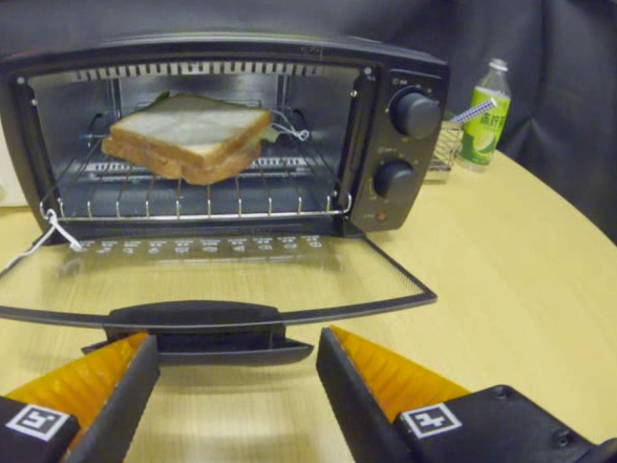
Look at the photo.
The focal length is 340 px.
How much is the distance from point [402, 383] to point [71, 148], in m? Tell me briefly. Approximately 0.322 meters.
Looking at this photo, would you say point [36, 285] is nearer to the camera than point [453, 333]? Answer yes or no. Yes.
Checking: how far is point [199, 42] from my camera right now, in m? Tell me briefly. Estimated at 0.164 meters.
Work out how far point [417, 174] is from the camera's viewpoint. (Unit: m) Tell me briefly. Roughly 0.273 meters from the viewpoint.
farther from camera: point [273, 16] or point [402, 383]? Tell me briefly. Point [273, 16] is further away.
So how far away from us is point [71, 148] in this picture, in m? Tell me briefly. Point [71, 148] sits about 0.251 meters away.
